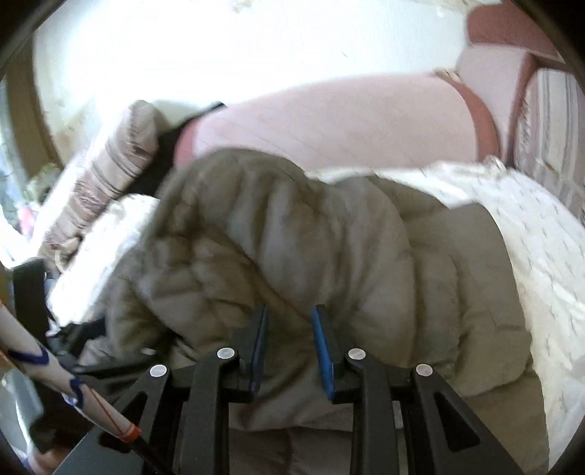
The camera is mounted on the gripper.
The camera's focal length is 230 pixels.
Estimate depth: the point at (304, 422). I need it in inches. Approximately 4.0 inches
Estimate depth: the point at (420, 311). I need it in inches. Approximately 4.7 inches
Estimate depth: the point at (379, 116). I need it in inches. Approximately 13.8 inches
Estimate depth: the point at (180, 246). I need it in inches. Approximately 6.6 inches
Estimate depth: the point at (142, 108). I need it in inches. Approximately 18.7 inches
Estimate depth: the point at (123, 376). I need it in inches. Approximately 3.9 inches
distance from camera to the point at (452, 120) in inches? Approximately 12.3 inches
